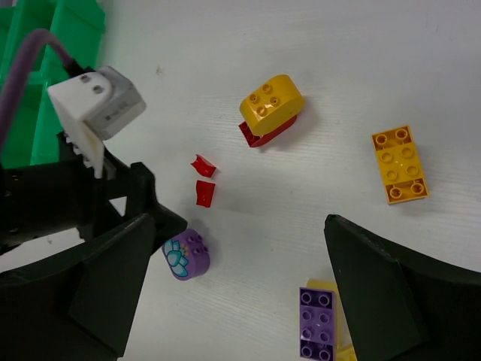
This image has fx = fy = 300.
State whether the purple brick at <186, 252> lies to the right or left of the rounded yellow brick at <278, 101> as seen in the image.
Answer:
left
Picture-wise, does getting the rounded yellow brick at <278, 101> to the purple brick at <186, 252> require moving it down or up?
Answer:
down
